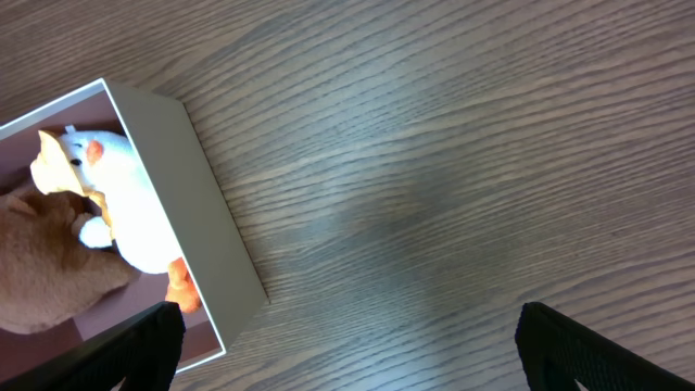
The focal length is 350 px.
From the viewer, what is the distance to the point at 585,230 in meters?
0.285

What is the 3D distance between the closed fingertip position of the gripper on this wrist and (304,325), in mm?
237

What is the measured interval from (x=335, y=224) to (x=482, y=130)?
14.4cm

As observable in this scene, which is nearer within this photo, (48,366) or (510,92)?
(48,366)

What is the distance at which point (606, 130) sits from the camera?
0.277m

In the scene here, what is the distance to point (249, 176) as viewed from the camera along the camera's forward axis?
30.6 centimetres

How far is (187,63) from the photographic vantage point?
0.992 feet

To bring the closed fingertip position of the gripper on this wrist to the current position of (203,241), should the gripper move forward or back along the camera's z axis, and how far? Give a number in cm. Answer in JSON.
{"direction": "forward", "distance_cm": 15.4}

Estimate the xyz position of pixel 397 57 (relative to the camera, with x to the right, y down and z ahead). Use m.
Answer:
(0.044, -0.112, 0.286)

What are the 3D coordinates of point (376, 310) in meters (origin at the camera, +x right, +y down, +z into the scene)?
(0.028, 0.101, 0.307)

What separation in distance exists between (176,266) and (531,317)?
0.237 m

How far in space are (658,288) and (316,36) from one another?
347 millimetres

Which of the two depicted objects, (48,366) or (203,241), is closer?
(48,366)

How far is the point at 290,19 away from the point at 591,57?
0.792 ft

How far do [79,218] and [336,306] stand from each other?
0.228 m

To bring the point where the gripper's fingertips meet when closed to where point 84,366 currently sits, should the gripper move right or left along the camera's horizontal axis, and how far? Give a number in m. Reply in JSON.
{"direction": "left", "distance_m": 0.047}

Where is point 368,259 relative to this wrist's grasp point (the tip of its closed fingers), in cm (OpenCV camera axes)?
(2.1, 2.1, 20.9)

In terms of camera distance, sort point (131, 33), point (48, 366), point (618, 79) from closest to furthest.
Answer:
point (48, 366) → point (618, 79) → point (131, 33)

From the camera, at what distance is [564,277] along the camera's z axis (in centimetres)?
29.0

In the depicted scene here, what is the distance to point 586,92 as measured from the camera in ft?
0.903

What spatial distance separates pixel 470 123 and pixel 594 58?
106 mm

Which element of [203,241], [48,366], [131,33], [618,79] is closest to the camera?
[48,366]

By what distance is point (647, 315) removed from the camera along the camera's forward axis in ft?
0.941

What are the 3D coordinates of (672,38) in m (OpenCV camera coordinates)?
(0.250, -0.118, 0.266)

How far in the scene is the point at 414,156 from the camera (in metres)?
0.292

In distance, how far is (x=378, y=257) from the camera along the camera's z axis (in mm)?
303

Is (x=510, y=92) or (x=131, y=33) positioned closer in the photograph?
(x=510, y=92)
